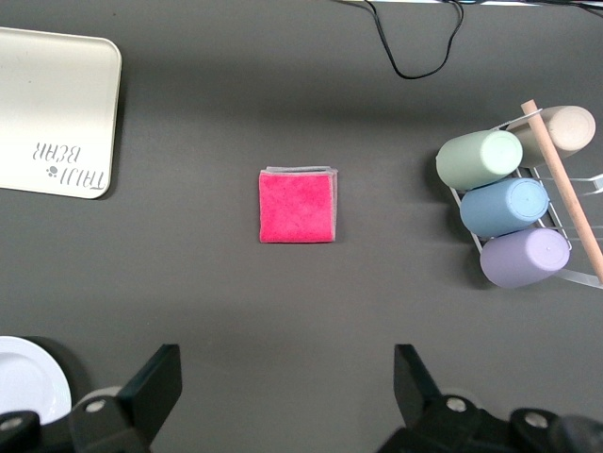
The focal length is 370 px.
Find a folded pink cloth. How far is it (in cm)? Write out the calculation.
Location: (297, 205)
Endpoints: (259, 205), (336, 205)
Apparent size = 336 - 259 = 77 px
Physical size ≈ 12.4 cm
Distance from the camera = focal length × physical size / apparent size = 370 × 12.4 / 77 = 59.6 cm
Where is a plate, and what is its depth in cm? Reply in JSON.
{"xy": [27, 378], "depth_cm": 63.3}
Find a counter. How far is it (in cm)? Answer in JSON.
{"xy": [376, 112], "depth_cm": 59.0}
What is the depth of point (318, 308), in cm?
60.7
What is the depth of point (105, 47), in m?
0.607
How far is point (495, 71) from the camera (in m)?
0.579
